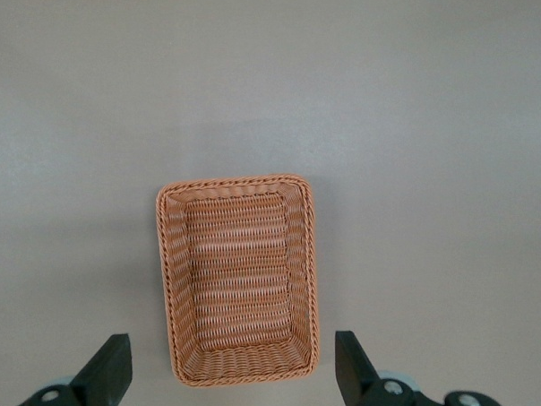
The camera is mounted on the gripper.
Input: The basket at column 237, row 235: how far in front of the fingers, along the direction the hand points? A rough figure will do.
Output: 438 mm.
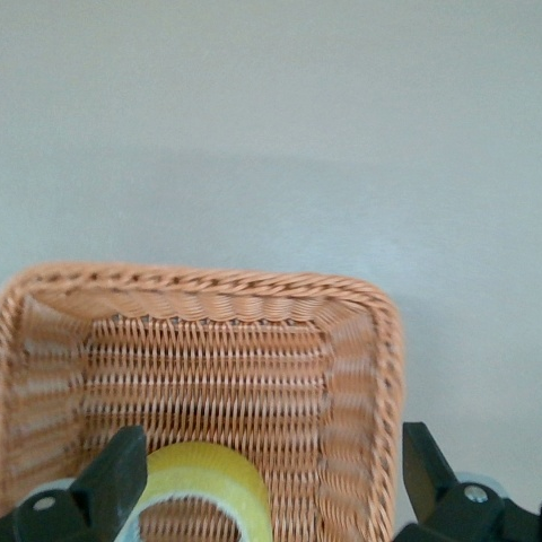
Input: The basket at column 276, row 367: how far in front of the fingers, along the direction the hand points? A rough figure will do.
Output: 153 mm.
